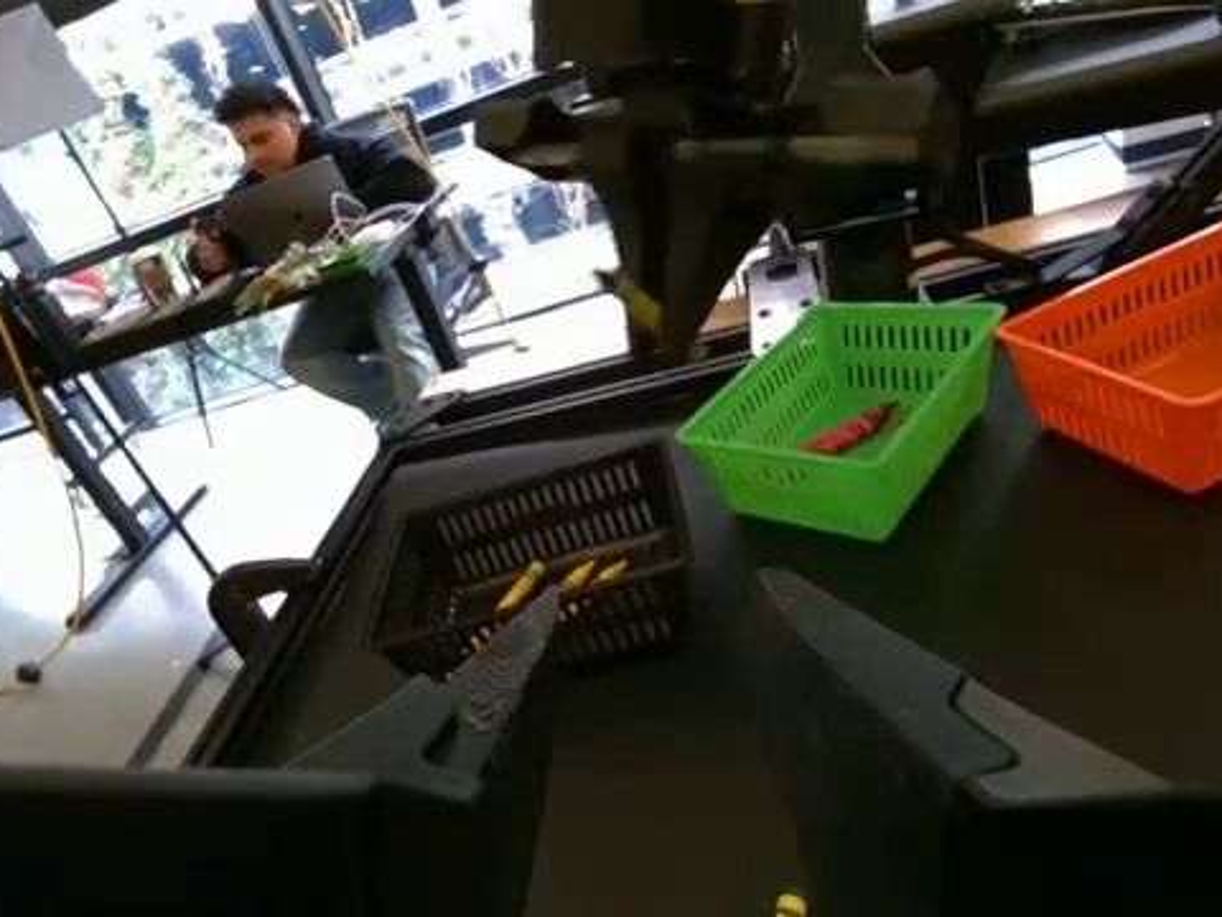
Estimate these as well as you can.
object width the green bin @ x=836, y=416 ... 16.3 cm
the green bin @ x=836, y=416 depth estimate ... 48.4 cm
